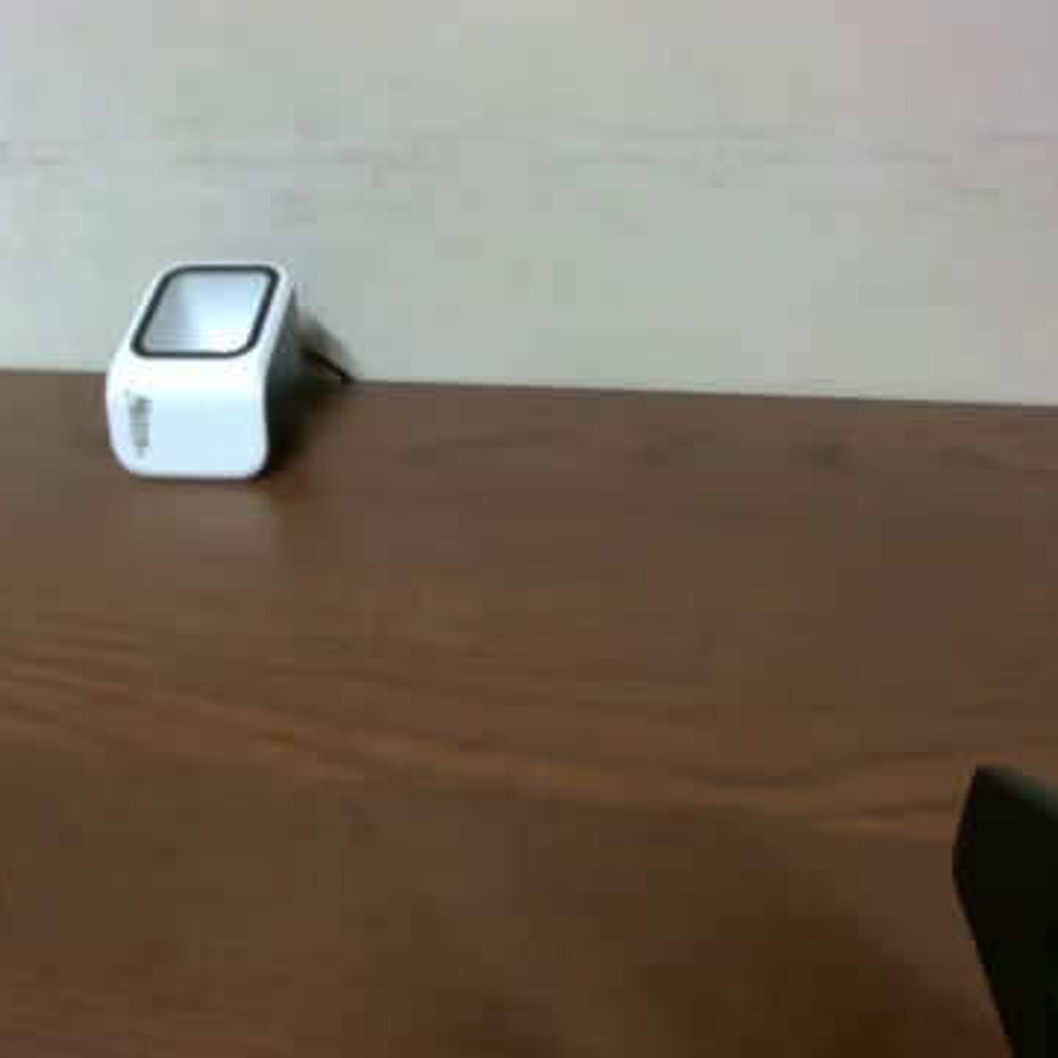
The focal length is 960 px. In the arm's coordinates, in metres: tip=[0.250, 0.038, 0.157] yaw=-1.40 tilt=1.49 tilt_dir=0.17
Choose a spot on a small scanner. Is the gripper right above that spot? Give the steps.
Small scanner: pixel (210, 374)
Going straight down, the gripper lands: below the image
Offset right in the image ~ -0.129 m
Offset up in the image ~ 0.395 m
Image right, in the arm's axes = (cos(yaw), sin(yaw)) = (cos(-1.40), sin(-1.40)) = (0.170, -0.985)
Image up, in the arm's axes = (-sin(yaw), cos(yaw)) = (0.985, 0.170)
Move = offset right * image right + offset up * image up = -0.129 * (0.170, -0.985) + 0.395 * (0.985, 0.170) = (0.367, 0.194) m
Goal = tip + move = (0.250, 0.038) + (0.367, 0.194) = (0.617, 0.232) m
Length of the move = sqrt(0.367**2 + 0.194**2) = 0.415 m
Lined up (within 0.02 m)? 0.415 >= 0.02, so no
